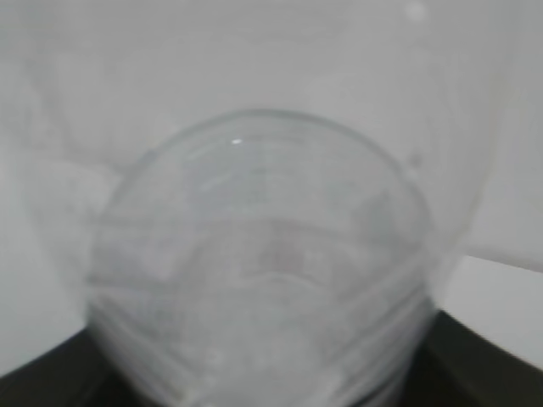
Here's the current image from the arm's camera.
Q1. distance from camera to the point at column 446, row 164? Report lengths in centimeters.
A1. 36.3 centimeters

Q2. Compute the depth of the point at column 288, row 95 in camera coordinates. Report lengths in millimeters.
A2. 361 millimeters

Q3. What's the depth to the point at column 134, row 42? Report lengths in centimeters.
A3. 36.7 centimeters

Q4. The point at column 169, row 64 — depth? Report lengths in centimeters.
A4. 37.0 centimeters

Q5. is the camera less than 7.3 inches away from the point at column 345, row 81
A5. No

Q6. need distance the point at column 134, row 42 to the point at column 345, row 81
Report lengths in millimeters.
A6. 187 millimeters

